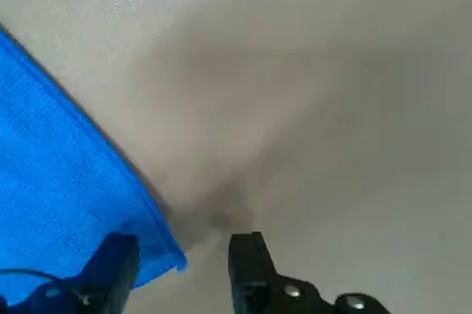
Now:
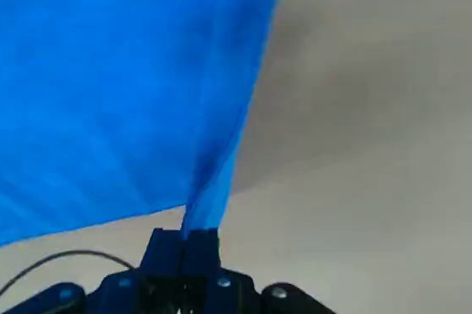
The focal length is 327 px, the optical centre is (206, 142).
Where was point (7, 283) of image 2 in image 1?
out of view
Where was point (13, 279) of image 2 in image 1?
out of view
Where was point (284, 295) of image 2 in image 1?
on the gripper
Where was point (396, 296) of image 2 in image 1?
out of view
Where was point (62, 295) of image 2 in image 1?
on the gripper
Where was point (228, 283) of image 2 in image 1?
on the gripper
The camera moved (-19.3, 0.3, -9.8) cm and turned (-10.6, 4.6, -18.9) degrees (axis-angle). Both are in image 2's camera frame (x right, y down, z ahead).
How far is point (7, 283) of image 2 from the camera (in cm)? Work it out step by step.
Match in image 1: out of view, so can't triangulate
Depth by eye ≈ 40.5 cm
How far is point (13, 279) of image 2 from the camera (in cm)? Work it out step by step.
Match in image 1: out of view, so can't triangulate
Depth by eye ≈ 39.8 cm
